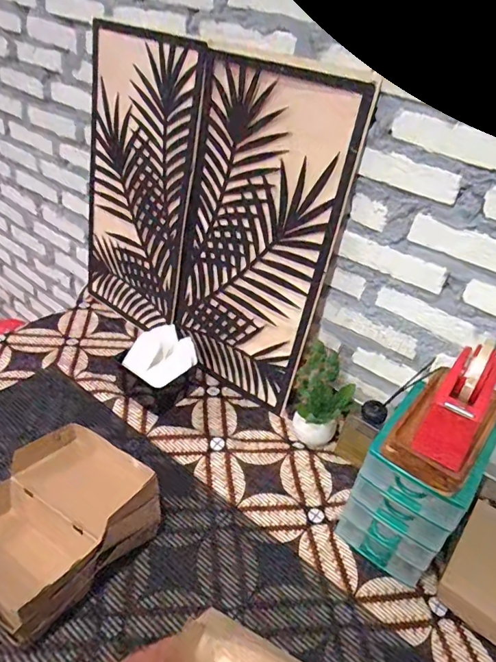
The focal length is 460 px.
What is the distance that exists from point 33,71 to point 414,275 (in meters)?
1.093

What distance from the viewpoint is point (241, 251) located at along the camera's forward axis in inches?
34.32

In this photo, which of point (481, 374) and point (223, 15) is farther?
point (223, 15)

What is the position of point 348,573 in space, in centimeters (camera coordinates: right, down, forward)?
(14.8, 35.7, 68.1)

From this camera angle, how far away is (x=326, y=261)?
77.3cm

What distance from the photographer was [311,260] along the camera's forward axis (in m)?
0.784

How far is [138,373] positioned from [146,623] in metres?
0.431

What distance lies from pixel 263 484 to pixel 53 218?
102.0 centimetres

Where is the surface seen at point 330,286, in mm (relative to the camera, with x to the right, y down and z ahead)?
(147, -80, 826)

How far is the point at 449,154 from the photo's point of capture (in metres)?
0.628

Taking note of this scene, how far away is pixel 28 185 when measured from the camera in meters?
1.380

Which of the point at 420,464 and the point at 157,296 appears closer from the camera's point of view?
the point at 420,464

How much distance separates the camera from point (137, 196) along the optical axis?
97.8 centimetres

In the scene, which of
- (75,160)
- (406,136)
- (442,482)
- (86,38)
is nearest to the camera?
(442,482)

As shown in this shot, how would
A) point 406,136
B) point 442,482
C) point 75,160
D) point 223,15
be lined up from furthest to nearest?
point 75,160 > point 223,15 > point 406,136 > point 442,482

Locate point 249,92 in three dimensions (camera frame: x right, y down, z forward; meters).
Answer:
(0.002, -0.387, 0.751)

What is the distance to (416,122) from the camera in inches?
25.08

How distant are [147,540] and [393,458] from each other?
0.371 metres

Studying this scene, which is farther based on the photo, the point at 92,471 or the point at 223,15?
the point at 223,15

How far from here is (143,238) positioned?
3.323 feet

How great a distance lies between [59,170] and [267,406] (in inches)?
34.19

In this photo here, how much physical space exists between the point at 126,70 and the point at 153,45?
0.082 meters

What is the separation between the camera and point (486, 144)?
599 mm
